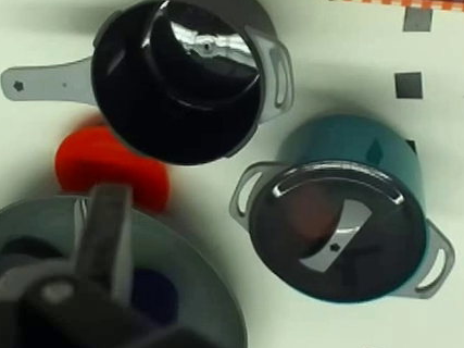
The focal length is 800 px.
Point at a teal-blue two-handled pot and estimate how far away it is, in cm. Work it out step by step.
Pixel: (326, 202)
Edge pixels: (292, 134), (396, 295)
Apparent size = √((396 - 292)² + (295 - 134)²) = 192 px
True size ≈ 12.8 cm
Depth = focal length × true size / apparent size = 800 × 12.8 / 192 = 53.3 cm
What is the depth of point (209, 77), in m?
0.578
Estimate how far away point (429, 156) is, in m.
0.572
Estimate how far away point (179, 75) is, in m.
0.581
